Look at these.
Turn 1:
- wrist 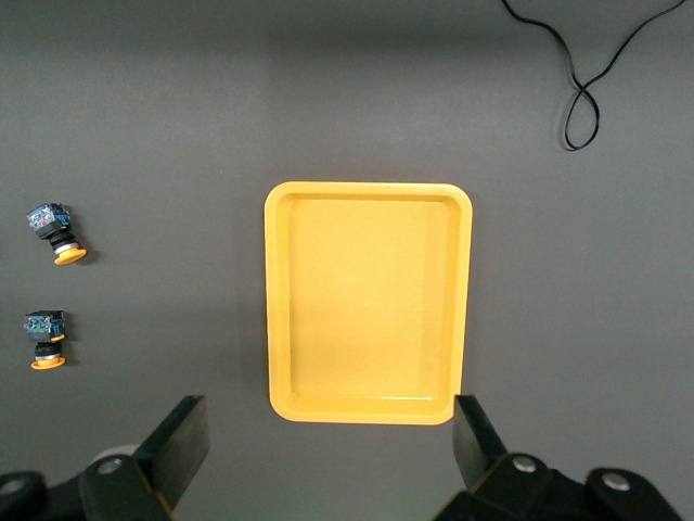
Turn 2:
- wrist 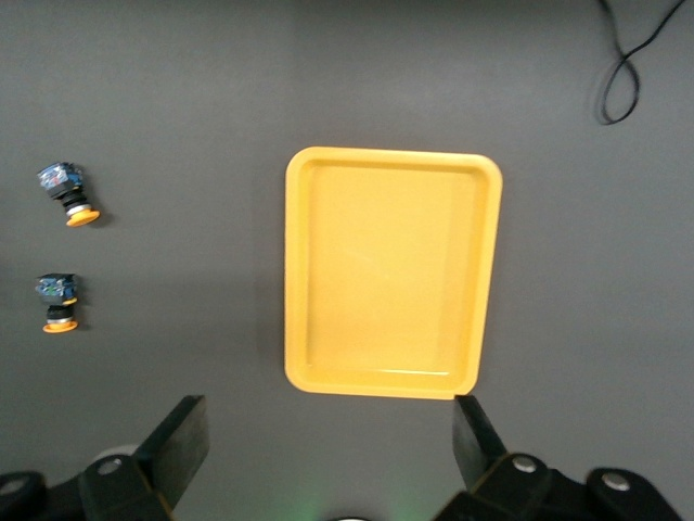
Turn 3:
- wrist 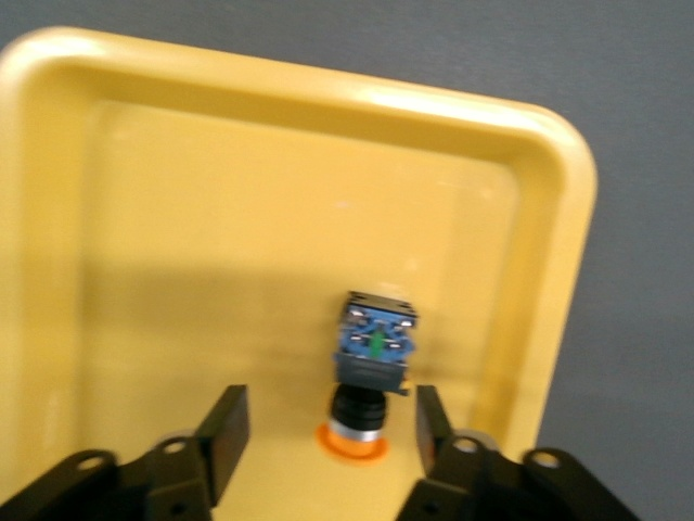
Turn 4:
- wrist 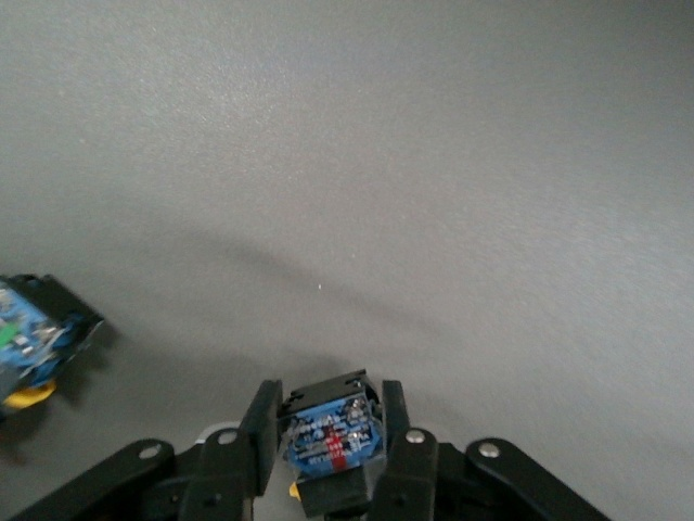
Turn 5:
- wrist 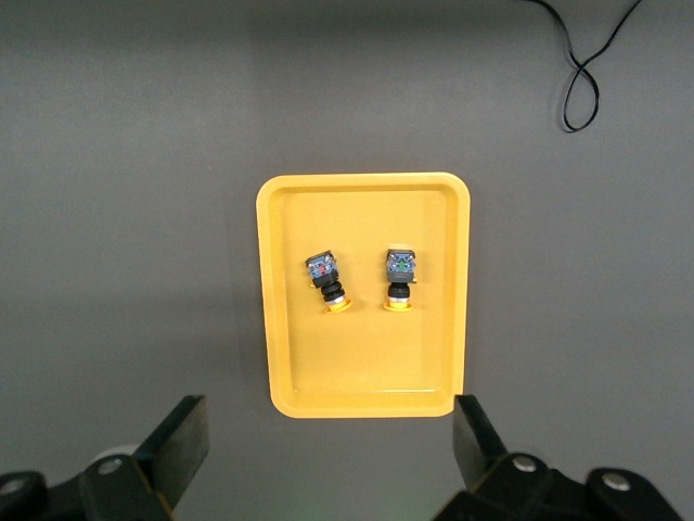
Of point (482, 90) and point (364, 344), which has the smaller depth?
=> point (482, 90)
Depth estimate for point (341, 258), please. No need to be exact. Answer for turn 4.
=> 18 cm
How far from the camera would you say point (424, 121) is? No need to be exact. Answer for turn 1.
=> 53 cm
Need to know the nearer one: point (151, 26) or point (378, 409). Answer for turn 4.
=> point (378, 409)
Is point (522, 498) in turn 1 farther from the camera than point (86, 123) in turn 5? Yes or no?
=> no
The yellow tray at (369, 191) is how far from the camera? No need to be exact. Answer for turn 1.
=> 53 cm
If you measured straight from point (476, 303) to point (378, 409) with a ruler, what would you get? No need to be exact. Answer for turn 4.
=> 7 cm
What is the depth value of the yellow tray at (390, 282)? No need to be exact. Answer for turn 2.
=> 57 cm
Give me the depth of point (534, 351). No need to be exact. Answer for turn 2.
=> 59 cm
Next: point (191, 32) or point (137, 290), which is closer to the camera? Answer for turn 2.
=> point (191, 32)
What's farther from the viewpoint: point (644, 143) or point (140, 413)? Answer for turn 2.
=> point (140, 413)
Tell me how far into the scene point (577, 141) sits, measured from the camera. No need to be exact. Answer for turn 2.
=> 52 cm
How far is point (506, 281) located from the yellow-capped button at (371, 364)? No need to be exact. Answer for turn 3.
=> 8 cm
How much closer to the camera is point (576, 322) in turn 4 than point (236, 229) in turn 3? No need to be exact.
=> 3 cm
